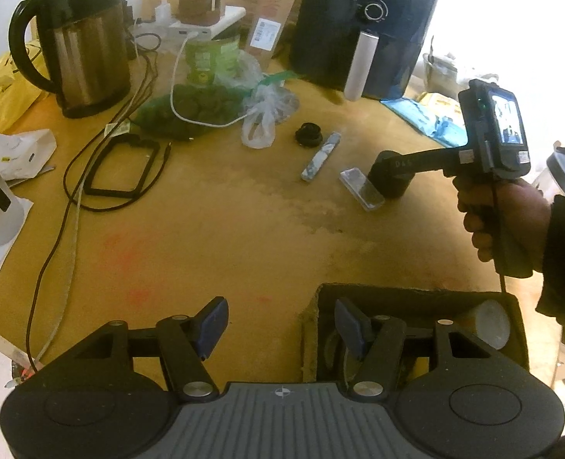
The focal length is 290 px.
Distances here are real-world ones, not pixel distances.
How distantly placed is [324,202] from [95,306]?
0.294 meters

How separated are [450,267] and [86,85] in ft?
2.114

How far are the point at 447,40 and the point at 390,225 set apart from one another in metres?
0.693

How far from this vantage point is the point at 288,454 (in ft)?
0.132

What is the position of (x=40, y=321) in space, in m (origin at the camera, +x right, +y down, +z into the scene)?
(-0.263, 0.097, 0.218)

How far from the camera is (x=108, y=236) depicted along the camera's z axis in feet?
0.945

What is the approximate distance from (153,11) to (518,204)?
36.75 inches

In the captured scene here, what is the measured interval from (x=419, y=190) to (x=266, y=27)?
1.254 ft

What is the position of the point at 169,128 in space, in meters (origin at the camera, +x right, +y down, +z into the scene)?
(-0.159, -0.144, 0.370)

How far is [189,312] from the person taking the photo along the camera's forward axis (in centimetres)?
26.0

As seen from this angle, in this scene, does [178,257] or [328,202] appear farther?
[328,202]

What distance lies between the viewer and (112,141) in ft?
1.196

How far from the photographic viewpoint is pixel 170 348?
0.257ft

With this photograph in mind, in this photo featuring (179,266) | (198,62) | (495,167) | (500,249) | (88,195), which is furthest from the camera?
(198,62)

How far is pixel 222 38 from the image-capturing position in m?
0.396

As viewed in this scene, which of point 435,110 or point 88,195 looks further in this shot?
point 435,110

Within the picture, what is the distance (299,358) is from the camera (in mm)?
252

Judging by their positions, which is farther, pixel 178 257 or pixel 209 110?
pixel 209 110

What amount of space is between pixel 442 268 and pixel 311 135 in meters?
0.261

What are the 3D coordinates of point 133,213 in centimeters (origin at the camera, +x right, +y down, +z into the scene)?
(-17.7, -2.1, 31.0)

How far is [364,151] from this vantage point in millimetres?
433

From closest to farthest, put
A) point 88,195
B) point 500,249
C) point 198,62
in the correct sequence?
point 500,249, point 88,195, point 198,62

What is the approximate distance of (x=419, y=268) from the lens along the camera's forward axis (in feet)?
1.073
